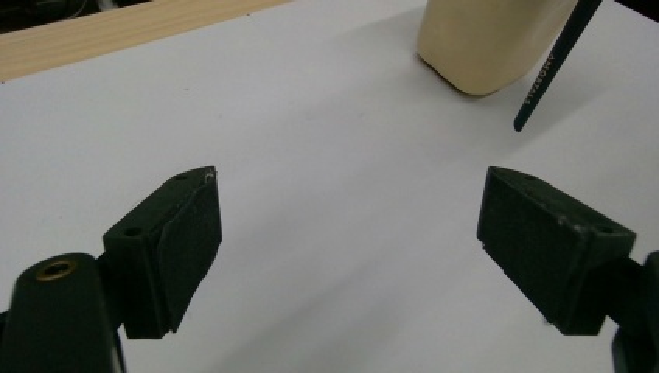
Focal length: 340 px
How much distance lies between pixel <338, 163> and the cream-coloured container at <485, 41>, point to point?

13.5 cm

More than 31 cm between the camera and the cream-coloured container at <485, 41>?

no

How much distance separates the camera from pixel <289, 157>?

23.1 cm

Estimate the camera's range to pixel <425, 291>.

18.7 cm

